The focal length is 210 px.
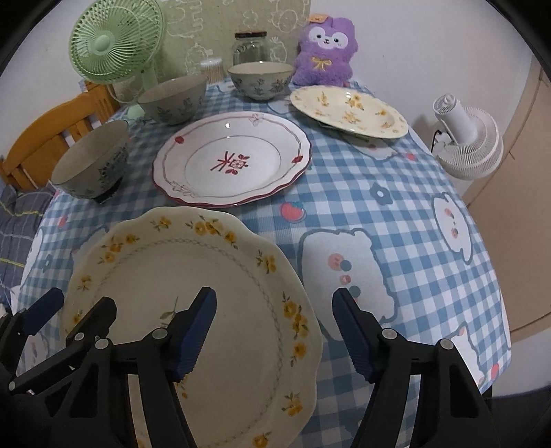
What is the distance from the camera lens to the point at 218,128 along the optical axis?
0.255m

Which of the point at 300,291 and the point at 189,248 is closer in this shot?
the point at 300,291

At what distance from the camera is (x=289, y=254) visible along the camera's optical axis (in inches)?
7.14

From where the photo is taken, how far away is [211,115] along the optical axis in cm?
31.9

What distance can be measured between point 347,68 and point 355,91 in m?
0.086

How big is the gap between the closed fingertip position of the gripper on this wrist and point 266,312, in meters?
0.019

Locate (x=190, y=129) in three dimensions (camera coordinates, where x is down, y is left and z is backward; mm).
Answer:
(-143, 112, -241)

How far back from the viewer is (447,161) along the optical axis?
477 mm

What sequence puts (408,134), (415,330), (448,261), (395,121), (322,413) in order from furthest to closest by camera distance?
(408,134) → (395,121) → (448,261) → (415,330) → (322,413)

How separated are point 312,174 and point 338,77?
33.0 centimetres

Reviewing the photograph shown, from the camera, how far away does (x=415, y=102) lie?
1.651 ft

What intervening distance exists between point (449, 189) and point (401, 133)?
0.115 meters

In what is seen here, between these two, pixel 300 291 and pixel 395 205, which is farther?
pixel 395 205

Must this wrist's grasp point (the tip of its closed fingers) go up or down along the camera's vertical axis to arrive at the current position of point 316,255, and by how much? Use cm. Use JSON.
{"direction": "up", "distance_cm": 2.0}

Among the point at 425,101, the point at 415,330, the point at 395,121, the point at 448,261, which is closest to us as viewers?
the point at 415,330

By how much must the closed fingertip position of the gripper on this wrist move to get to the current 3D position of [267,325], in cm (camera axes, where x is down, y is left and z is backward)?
(2.4, 0.5, -0.6)

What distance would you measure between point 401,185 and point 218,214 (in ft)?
0.738

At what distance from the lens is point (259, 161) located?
236 millimetres

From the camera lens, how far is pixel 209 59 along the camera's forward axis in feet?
1.168

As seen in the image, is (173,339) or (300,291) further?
(300,291)

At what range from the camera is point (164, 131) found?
296 mm

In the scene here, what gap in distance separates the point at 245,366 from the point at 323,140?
0.285 meters

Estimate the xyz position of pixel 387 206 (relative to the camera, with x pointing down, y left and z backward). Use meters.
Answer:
(-0.034, -0.127, -0.213)

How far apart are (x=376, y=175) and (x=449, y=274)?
0.489ft

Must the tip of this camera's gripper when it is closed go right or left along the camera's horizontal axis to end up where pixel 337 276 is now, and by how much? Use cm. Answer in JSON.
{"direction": "right", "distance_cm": 5.2}

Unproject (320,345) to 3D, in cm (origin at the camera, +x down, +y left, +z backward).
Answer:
(6.4, -2.7, -11.1)

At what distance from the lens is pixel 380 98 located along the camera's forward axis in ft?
1.676
